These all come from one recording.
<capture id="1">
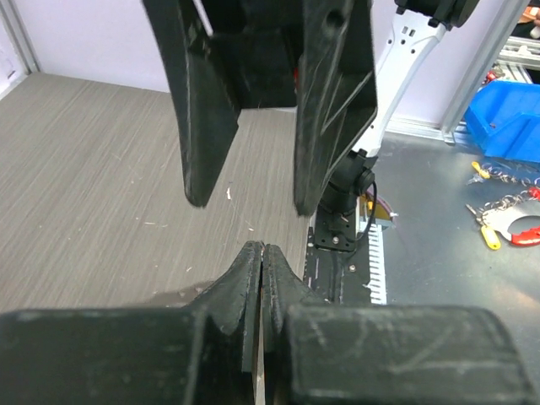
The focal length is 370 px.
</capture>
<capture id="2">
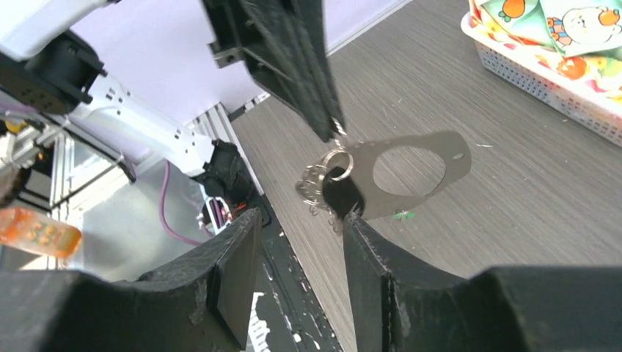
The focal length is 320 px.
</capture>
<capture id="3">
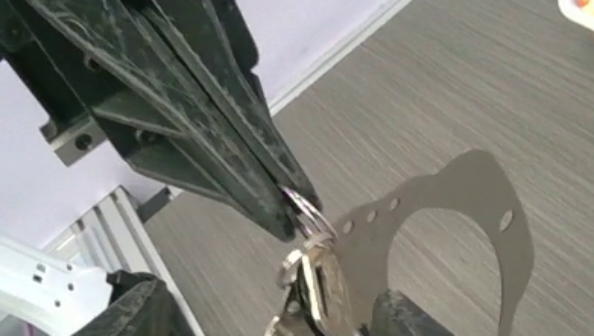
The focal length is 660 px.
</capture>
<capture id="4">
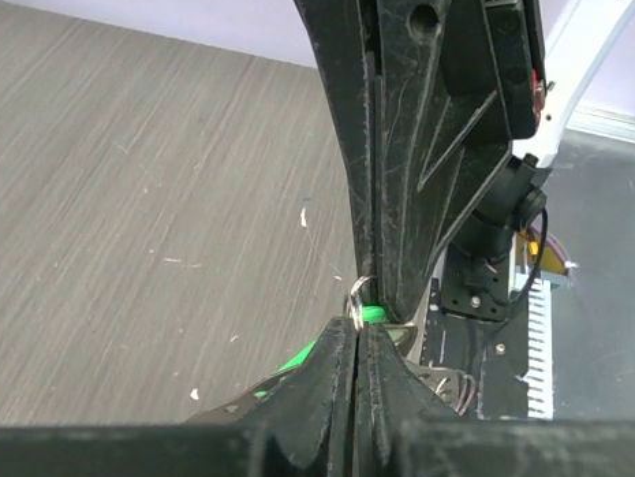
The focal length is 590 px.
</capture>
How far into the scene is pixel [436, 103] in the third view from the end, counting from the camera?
It's 0.603 meters away.
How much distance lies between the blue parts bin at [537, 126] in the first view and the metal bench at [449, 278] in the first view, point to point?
It comes to 0.390 meters.
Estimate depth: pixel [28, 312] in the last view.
About 0.568 meters from the camera.
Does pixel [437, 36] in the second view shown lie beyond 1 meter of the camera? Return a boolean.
false
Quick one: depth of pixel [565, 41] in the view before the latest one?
Around 0.720 meters.
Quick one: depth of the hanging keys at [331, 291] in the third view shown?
Approximately 0.166 meters.
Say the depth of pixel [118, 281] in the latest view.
Depth: 0.598 meters.
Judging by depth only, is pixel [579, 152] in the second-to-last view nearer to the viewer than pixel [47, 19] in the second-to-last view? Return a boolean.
false
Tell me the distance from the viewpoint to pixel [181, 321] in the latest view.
Around 0.571 meters.
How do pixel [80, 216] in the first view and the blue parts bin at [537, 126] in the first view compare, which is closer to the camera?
Pixel [80, 216] in the first view, I think.
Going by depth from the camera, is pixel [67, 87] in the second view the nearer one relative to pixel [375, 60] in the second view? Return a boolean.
true
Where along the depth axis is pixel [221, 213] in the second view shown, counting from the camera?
The depth is 0.665 meters.
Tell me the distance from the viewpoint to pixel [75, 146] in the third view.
It's roughly 0.220 meters from the lens.
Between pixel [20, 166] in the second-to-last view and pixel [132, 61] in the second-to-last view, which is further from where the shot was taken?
pixel [20, 166] in the second-to-last view
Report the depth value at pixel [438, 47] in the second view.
Maybe 0.665 meters.
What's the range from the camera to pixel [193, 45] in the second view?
0.717 meters or so.
